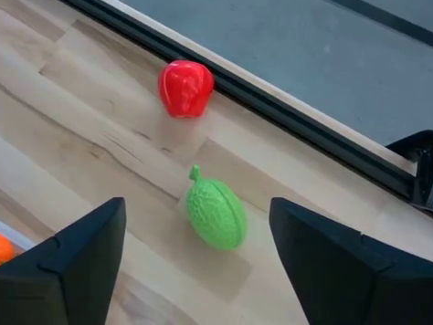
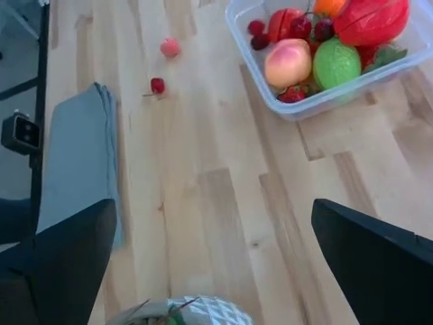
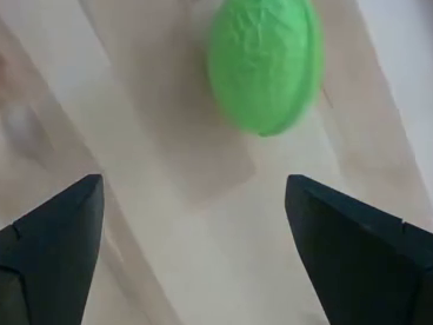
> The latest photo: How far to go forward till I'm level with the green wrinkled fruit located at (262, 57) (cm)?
Close to 6.1 centimetres.
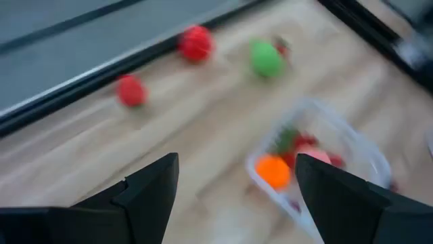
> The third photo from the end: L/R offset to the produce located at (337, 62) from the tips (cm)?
Roughly 13.2 centimetres to the right for the produce located at (337, 62).
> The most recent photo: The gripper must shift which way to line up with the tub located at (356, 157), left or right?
I'm going with right.
